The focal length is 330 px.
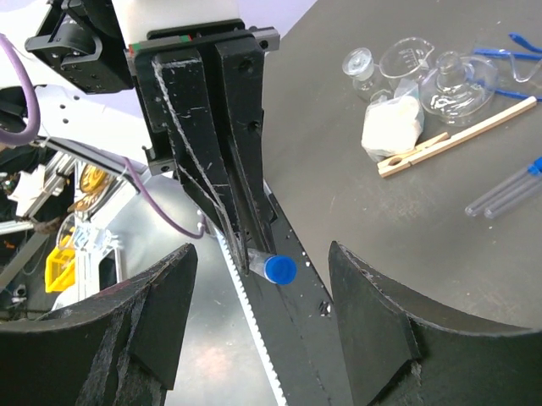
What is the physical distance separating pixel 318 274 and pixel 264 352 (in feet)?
0.43

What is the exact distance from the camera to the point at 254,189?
0.19 meters

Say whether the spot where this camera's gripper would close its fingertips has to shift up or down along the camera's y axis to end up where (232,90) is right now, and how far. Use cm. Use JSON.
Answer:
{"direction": "up", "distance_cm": 7.8}

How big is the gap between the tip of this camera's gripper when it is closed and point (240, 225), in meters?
0.04

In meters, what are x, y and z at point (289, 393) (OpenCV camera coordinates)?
(0.023, 0.234, 0.410)

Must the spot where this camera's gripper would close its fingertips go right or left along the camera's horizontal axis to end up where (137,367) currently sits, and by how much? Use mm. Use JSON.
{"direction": "left", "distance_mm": 30}

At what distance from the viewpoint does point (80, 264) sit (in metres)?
0.84

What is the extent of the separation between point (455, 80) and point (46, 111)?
48.6cm

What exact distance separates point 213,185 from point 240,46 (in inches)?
2.81

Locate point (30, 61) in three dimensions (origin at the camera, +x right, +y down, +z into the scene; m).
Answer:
(-0.205, -0.124, 0.280)

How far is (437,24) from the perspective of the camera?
46.7cm

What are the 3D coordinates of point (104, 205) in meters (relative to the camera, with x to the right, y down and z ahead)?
(-0.459, 0.000, 0.911)

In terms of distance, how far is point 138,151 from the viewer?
1.484ft

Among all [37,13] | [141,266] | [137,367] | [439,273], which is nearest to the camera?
[137,367]

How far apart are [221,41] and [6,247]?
11.422 feet

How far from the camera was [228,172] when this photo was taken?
18.5cm

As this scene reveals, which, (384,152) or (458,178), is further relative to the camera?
(384,152)

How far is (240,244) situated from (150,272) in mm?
87

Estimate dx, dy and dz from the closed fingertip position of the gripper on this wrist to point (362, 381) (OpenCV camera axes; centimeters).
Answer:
(3.2, 3.3, -4.9)

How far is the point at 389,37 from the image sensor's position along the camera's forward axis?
51.4cm

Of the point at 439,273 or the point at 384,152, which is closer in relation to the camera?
the point at 439,273

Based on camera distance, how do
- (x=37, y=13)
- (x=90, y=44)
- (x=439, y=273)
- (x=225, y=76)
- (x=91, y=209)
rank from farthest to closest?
(x=91, y=209) > (x=439, y=273) > (x=37, y=13) > (x=90, y=44) > (x=225, y=76)

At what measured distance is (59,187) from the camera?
1.22 meters

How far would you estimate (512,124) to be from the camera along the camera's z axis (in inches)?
14.27

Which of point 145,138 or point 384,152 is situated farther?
point 145,138

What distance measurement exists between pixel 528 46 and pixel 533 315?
0.987 feet

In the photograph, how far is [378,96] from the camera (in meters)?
0.45
